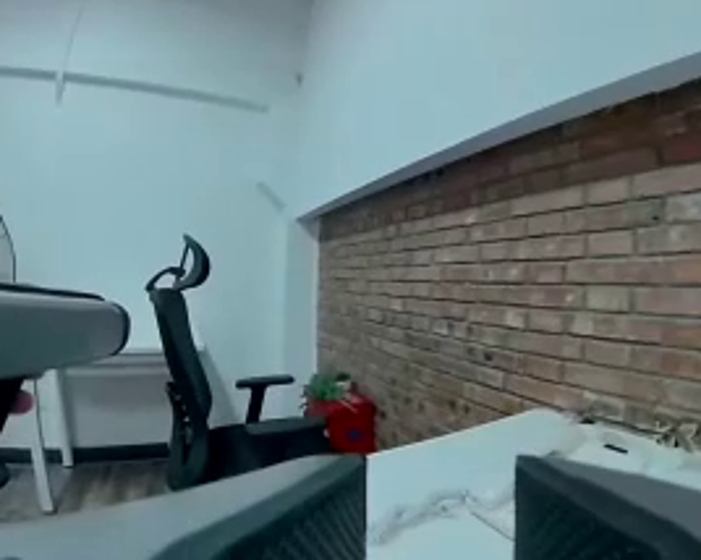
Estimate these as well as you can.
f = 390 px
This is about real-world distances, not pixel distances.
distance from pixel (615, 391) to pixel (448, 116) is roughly 0.79 m
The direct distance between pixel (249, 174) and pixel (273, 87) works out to 0.58 m.
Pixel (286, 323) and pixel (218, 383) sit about 0.51 m from each other.
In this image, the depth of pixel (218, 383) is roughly 2.20 m.
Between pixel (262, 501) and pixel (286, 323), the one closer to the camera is pixel (262, 501).
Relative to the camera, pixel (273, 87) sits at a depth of 2.35 m.
